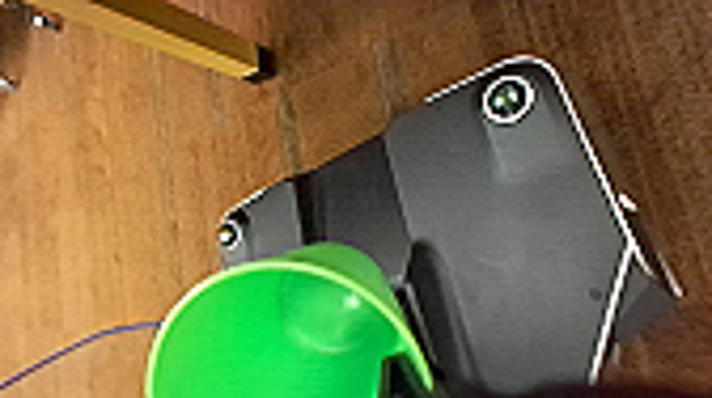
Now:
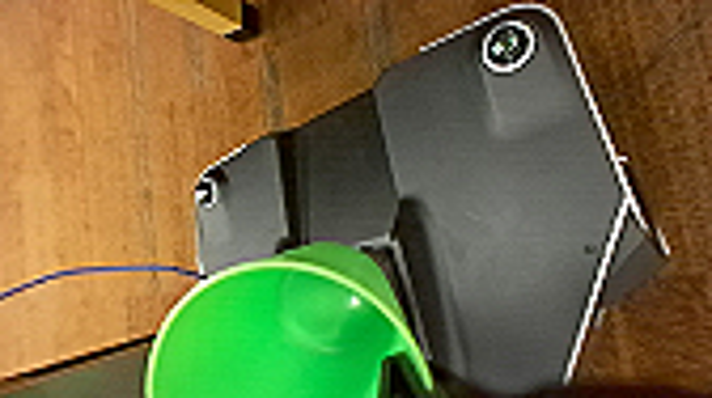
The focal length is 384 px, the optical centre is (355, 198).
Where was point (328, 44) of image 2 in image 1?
[340, 83]
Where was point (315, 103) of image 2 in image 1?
[331, 141]
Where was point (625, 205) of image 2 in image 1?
[628, 253]
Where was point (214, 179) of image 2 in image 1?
[236, 221]
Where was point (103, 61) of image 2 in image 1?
[131, 102]
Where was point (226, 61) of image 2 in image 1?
[245, 100]
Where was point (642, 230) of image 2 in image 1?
[647, 276]
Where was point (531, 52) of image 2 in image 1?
[531, 103]
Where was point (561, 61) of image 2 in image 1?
[561, 117]
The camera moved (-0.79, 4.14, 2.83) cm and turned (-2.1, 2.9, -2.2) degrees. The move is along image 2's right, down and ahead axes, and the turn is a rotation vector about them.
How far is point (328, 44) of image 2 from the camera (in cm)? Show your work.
Match in image 1: (340, 83)
Lens distortion: small
With the camera's turn undone = (340, 83) rotated by (2.1, -2.9, 2.2) degrees = (325, 66)
Shift in y = 66 - 44 = 22 px
Pixels from centre = 66 - 198 = -132 px
Depth = (focal length * move down - pixels from centre * move ahead) / shift = (384 * 4.14 - (-132) * 2.83) / 22 = (1589.76 - (-373.56)) / 22 = 1963.32 / 22 = 89.2 cm
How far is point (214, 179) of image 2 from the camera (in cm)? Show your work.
Match in image 1: (236, 221)
Lens distortion: small
With the camera's turn undone = (236, 221) rotated by (2.1, -2.9, 2.2) degrees = (214, 202)
Shift in y = 202 - 179 = 23 px
Pixels from centre = 202 - 198 = 4 px
Depth = (focal length * move down - pixels from centre * move ahead) / shift = (384 * 4.14 - 4 * 2.83) / 23 = (1589.76 - 11.32) / 23 = 1578.44 / 23 = 68.6 cm
